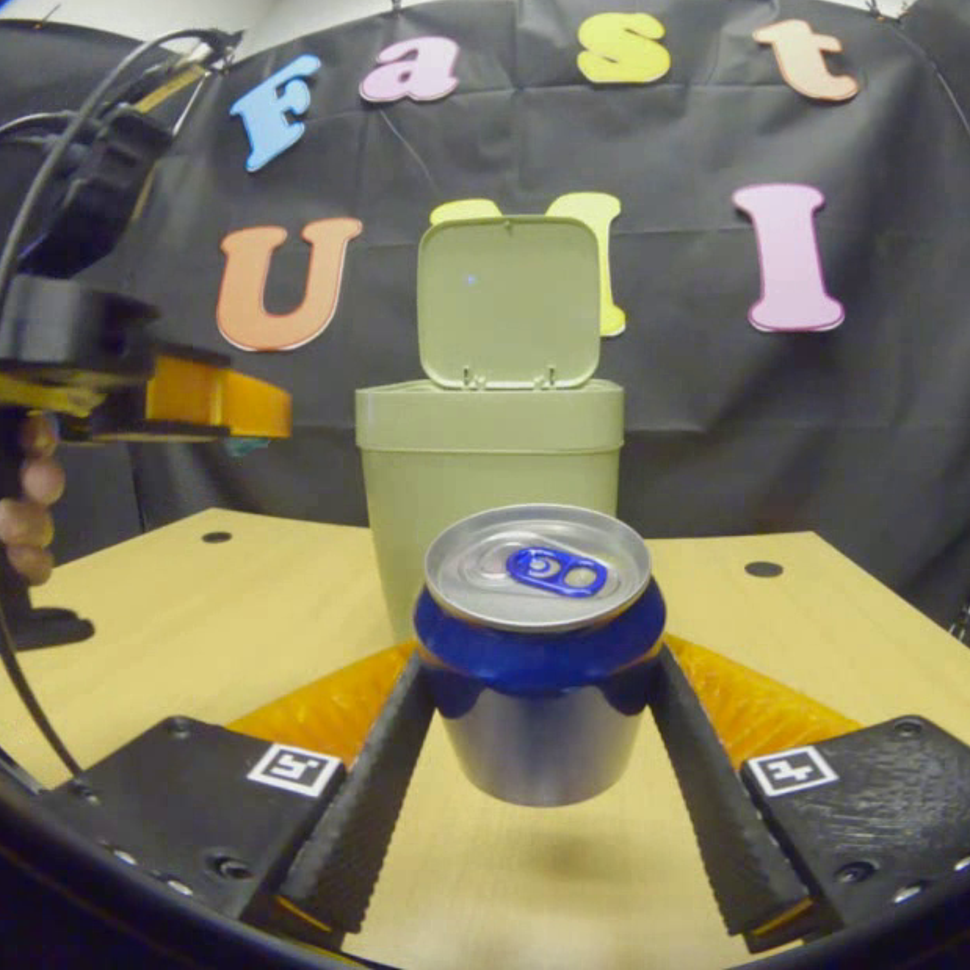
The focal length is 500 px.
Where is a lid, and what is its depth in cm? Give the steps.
Pixel: (505, 267)
Edge pixels: (417, 303), (597, 303)
Size in pixels = 597 - 417 = 180 px
True size ≈ 19.2 cm
Distance from the camera = focal length × true size / size in pixels = 500 × 19.2 / 180 = 53.3 cm
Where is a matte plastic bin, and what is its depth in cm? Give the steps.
Pixel: (491, 434)
Edge pixels: (357, 441), (622, 399)
Size in pixels = √((622 - 357)² + (441 - 399)²) = 268 px
True size ≈ 19.7 cm
Distance from the camera = focal length × true size / size in pixels = 500 × 19.7 / 268 = 36.8 cm
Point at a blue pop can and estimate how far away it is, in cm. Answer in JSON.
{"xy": [539, 615], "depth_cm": 9.9}
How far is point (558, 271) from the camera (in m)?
0.500
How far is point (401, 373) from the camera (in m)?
0.858
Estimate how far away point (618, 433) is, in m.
0.362
